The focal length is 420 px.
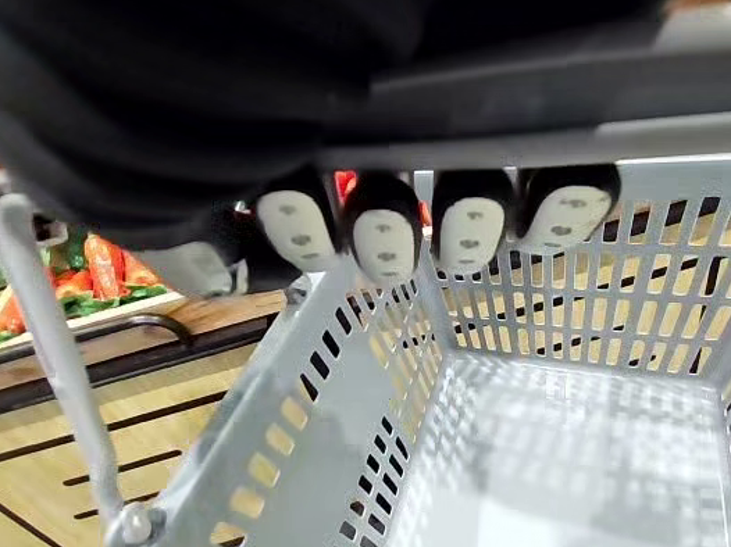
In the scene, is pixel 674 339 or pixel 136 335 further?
pixel 136 335

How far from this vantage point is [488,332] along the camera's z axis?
40.1cm

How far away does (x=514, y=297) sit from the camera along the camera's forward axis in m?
0.376

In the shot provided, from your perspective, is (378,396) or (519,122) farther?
(378,396)

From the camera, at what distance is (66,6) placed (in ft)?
0.145

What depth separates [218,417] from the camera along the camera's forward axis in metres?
0.169

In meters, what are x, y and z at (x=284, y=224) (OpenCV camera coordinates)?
(-0.016, -0.010, 0.086)

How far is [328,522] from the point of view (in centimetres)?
23.4

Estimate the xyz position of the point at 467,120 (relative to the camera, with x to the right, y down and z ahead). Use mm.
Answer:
(16, -25, 67)

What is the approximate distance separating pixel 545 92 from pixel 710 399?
0.354 metres

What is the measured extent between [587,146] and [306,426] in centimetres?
19.3

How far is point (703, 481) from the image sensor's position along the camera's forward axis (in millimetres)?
268

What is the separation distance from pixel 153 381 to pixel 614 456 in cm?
57.4

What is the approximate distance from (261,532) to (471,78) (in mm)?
194

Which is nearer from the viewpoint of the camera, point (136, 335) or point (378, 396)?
point (378, 396)

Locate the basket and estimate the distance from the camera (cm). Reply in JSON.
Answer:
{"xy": [569, 461], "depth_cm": 30.8}

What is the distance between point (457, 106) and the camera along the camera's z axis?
0.216 ft

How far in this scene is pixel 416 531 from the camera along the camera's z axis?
11.82 inches
